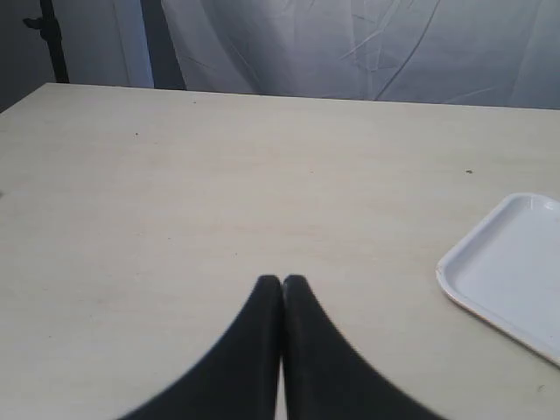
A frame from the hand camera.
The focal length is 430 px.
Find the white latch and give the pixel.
White latch not visible

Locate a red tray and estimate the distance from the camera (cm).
No red tray in view

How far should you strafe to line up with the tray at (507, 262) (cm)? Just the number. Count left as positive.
-19

